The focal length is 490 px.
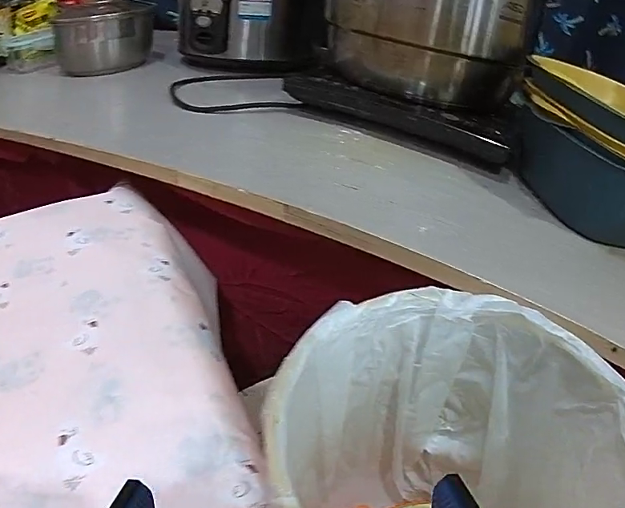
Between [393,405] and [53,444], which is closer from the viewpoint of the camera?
[53,444]

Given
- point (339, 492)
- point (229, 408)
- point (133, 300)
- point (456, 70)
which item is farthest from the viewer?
point (456, 70)

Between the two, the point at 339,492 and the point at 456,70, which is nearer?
the point at 339,492

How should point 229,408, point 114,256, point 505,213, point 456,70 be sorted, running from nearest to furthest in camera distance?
1. point 229,408
2. point 114,256
3. point 505,213
4. point 456,70

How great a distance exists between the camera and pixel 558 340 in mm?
314

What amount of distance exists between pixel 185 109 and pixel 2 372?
411 millimetres

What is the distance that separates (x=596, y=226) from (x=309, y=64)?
21.22 inches

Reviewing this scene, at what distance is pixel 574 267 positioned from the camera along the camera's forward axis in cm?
39.4

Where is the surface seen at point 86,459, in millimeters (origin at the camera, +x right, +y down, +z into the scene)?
(-119, 104, 222)

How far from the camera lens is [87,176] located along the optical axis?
56.4 centimetres

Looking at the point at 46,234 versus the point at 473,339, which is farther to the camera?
the point at 46,234

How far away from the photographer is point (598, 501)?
0.271 meters

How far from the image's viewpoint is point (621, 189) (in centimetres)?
39.2

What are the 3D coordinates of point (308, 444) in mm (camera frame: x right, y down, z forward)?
(-2, 124, 307)

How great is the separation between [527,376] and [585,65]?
664mm

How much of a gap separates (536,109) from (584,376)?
271mm

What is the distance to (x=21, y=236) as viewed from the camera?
38.3 centimetres

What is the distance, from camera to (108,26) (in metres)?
0.695

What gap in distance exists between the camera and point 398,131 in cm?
58.1

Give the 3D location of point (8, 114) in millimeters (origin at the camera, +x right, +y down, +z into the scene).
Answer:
(-417, -217, 583)

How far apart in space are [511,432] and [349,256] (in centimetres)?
20.5

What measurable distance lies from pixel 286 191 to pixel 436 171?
0.180 metres

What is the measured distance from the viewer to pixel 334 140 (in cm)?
53.6
